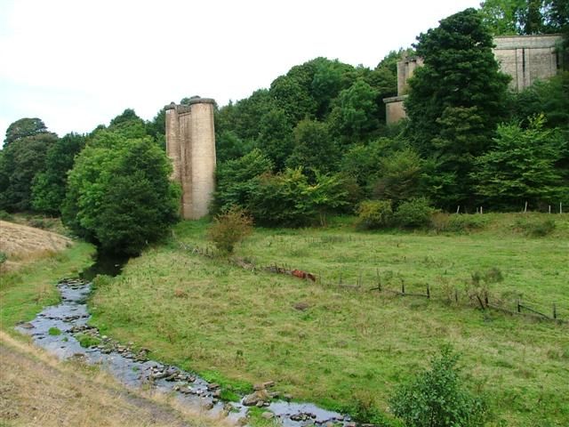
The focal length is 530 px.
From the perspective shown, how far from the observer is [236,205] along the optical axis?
4409 cm

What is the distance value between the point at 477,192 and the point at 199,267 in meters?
18.7

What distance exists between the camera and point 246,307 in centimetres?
2172

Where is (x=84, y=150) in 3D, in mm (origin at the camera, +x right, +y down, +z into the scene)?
(-19397, -6064, 51719)

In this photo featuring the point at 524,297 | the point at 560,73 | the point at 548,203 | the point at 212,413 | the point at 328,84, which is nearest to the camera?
the point at 212,413

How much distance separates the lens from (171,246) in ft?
133

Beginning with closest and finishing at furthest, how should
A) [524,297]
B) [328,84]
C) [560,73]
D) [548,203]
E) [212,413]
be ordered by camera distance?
[212,413], [524,297], [548,203], [560,73], [328,84]

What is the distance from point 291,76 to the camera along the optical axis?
198ft

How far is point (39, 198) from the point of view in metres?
66.4

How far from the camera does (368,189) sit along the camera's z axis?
138 ft

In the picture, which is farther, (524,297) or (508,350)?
(524,297)

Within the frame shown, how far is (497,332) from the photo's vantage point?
56.8ft

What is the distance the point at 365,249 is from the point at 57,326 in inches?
648

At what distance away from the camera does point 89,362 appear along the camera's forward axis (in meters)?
17.2

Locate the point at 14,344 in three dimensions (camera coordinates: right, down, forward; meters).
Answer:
(-8.96, 4.35, 17.75)

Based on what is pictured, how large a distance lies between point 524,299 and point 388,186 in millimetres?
19608

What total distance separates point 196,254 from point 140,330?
14318mm

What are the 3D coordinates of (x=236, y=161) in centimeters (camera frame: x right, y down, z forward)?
(-437, -478, 4916)

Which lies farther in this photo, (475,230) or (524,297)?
(475,230)

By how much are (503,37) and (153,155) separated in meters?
30.6

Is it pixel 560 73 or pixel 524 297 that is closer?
pixel 524 297

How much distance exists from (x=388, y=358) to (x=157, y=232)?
2920 centimetres

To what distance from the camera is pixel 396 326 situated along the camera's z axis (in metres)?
18.4
